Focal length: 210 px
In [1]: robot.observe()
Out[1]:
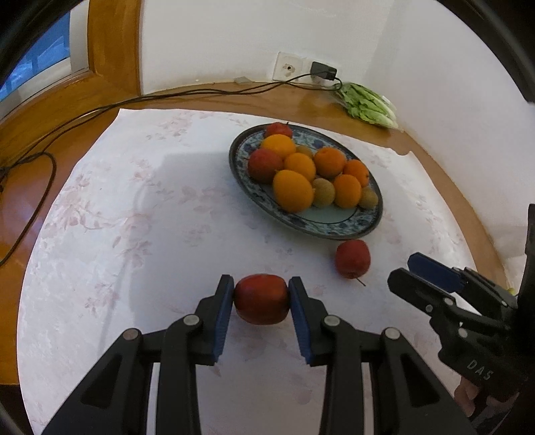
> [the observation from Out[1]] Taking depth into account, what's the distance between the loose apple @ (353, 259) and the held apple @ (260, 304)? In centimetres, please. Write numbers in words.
Eight centimetres
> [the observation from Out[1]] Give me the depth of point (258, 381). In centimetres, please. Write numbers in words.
Ten centimetres
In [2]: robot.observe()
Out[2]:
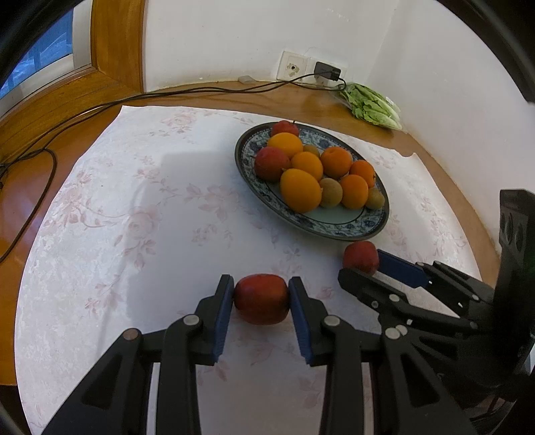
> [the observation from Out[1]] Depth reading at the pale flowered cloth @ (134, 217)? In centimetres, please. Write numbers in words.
Fifteen centimetres
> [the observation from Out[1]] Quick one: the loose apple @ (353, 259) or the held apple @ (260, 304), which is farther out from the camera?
The loose apple
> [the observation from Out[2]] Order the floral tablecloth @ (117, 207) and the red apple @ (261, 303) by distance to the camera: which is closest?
The red apple
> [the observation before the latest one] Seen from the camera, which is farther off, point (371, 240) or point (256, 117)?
Point (256, 117)
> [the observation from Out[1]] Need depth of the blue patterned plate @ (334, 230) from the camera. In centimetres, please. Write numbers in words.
Seventeen centimetres
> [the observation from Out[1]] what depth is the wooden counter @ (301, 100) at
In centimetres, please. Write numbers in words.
Thirty-nine centimetres
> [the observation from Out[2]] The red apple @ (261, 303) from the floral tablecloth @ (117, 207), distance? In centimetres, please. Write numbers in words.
Fourteen centimetres
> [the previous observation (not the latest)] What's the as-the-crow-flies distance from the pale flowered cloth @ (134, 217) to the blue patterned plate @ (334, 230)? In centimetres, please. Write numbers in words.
Seventeen centimetres
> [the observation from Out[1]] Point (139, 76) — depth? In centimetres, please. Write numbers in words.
Twenty-six centimetres
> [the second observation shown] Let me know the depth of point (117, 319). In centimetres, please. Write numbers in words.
Ten centimetres
